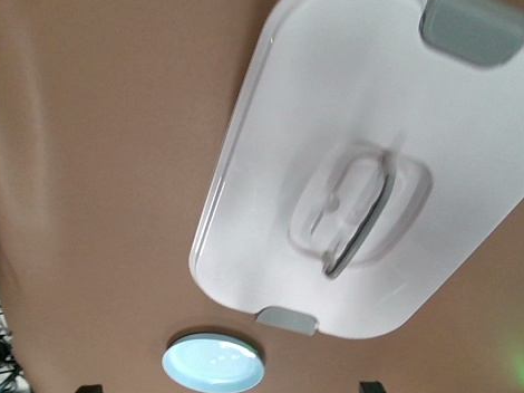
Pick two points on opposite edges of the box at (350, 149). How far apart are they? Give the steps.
Physical size ≈ 23.6 cm
Edges: (235, 106), (512, 210)
Apparent size = √((512 - 235)² + (210 - 106)²) = 296 px
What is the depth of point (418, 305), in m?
0.431
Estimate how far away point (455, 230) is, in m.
0.365
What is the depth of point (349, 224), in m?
0.366
